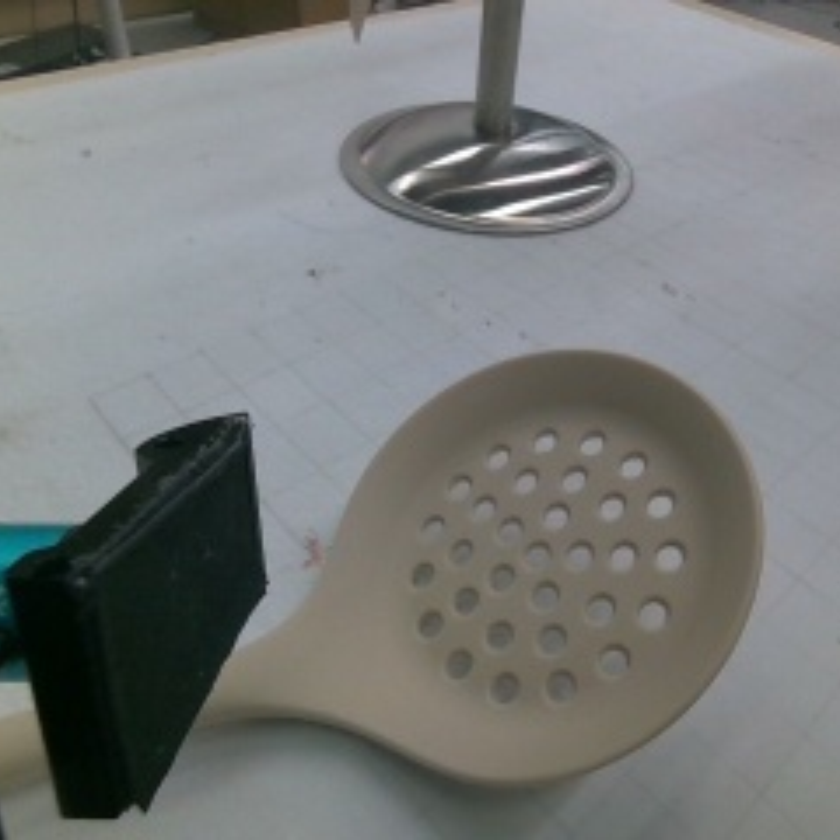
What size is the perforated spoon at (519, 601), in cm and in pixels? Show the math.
True size ≈ 10.2 cm
Edges: (409, 756), (677, 380)
Apparent size = √((677 - 409)² + (756 - 380)²) = 462 px
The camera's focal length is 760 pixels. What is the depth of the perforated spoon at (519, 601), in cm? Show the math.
Distance from the camera = focal length × true size / apparent size = 760 × 10.2 / 462 = 16.8 cm
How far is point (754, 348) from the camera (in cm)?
29.3
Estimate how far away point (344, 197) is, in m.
0.35
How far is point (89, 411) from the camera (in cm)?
24.0
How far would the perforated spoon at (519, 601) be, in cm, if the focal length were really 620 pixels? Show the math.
Distance from the camera = focal length × true size / apparent size = 620 × 10.2 / 462 = 13.7 cm
